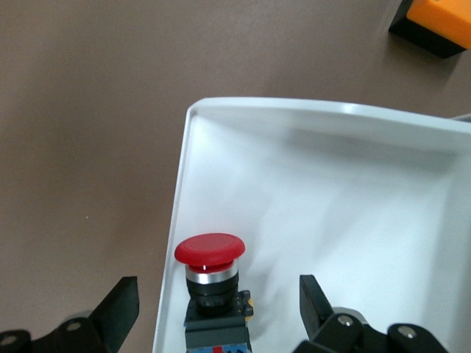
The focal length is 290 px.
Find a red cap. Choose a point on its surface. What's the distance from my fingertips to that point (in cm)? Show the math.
Where the fingertips would meet: pixel (218, 281), depth ~ 16.4 cm
Red cap: pixel (211, 251), depth ~ 15.1 cm
Forward = object depth - fingertip depth = 15.1 - 16.4 = -1.3 cm
Right of the fingertips ~ -0.3 cm
Down from the fingertips ~ -2.0 cm
Total distance = sqrt(forward**2 + right**2 + down**2) = sqrt((-1.3)**2 + (-0.3)**2 + (-2.0)**2) = 2.4 cm
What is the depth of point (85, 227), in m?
0.318
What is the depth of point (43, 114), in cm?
30.7
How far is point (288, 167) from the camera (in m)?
0.175
